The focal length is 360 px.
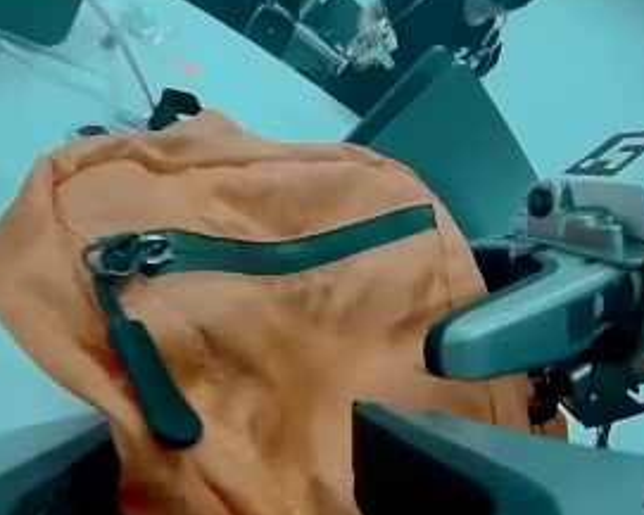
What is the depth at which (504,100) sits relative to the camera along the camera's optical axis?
7.435 ft

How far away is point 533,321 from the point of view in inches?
5.30

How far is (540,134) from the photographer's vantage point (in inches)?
83.61

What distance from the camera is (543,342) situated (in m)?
0.137

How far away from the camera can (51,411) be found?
0.122 meters

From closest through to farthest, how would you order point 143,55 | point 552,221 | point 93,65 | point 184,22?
1. point 552,221
2. point 93,65
3. point 143,55
4. point 184,22

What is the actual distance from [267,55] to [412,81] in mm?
584

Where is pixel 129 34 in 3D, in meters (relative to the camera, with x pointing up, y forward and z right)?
(0.280, 0.356, -0.232)

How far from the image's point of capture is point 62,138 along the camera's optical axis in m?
0.216

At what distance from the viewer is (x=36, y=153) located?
19.1cm

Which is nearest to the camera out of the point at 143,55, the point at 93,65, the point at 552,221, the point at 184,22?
the point at 552,221

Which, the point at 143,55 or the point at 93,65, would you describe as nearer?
the point at 93,65

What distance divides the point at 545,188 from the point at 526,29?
2857 millimetres

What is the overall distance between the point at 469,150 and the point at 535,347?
0.478 m

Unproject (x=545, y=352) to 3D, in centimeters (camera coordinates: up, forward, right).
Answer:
(-3.9, 13.8, 9.2)

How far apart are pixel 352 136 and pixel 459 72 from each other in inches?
6.76

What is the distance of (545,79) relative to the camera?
6.916 ft

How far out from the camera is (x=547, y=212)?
8.12 inches

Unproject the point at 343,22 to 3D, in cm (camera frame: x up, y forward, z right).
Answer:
(198.6, 271.5, 23.7)

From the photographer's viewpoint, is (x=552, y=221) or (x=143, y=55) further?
(x=143, y=55)

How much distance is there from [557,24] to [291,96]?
251.3cm

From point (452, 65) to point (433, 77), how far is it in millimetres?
29
